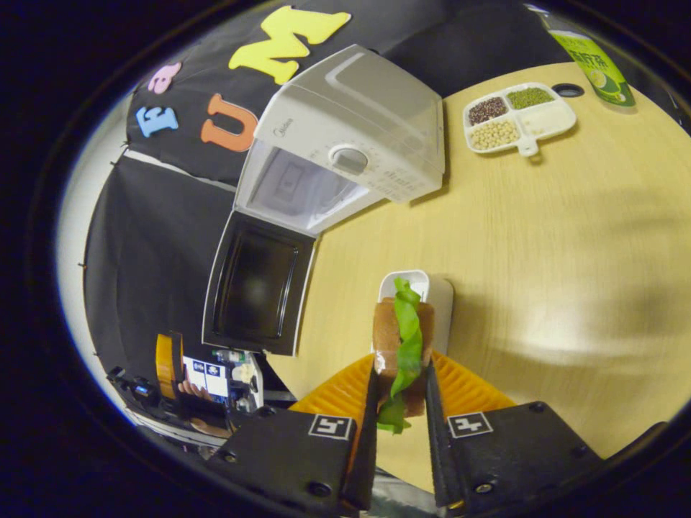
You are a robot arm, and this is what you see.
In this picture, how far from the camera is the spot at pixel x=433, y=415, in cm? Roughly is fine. 7
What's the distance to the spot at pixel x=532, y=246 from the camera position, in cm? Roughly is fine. 15
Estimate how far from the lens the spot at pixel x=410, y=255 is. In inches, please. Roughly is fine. 11
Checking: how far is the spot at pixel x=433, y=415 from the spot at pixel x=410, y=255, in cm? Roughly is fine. 24
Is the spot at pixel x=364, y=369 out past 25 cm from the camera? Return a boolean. false
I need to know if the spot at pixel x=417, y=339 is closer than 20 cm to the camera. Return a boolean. true
